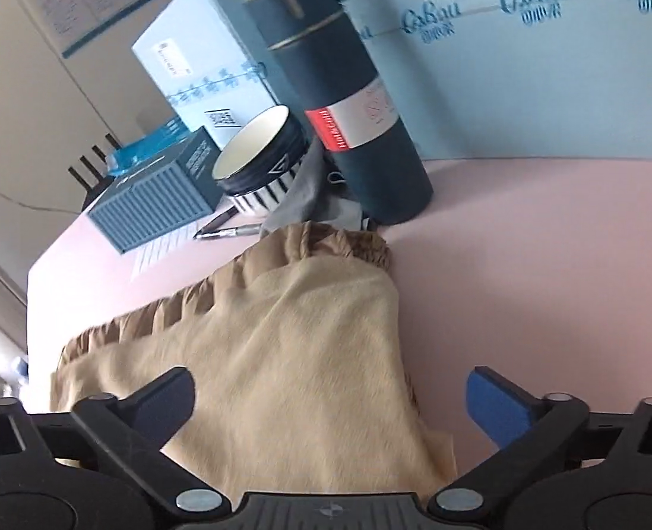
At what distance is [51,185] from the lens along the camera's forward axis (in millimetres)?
1828

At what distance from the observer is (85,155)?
1897 millimetres

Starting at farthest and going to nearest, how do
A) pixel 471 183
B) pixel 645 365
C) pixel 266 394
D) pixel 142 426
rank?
1. pixel 471 183
2. pixel 266 394
3. pixel 645 365
4. pixel 142 426

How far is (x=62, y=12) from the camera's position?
5.439 ft

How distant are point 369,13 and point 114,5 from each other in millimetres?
2171

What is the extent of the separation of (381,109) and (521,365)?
0.712ft

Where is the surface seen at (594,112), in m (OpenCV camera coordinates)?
(0.214, -0.122, 0.289)

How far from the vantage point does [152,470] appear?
64 mm

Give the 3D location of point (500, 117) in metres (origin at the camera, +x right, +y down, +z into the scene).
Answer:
(0.151, -0.128, 0.345)

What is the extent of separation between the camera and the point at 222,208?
59.2 cm

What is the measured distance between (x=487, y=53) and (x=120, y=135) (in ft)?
6.894

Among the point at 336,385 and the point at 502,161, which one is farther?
the point at 502,161

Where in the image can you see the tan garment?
[176, 309]

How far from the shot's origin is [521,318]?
23.3 cm

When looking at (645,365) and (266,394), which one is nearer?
(645,365)

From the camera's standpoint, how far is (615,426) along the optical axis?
73 millimetres

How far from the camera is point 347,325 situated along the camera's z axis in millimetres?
232

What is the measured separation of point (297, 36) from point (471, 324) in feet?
0.765
